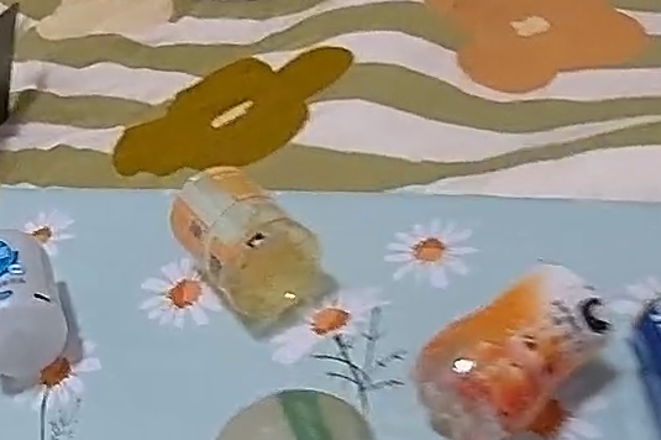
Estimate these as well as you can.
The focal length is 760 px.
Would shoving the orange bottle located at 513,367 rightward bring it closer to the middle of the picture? no
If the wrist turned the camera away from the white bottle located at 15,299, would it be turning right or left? right
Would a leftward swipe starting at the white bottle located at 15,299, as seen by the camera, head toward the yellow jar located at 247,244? no
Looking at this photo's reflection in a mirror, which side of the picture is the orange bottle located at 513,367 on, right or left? left
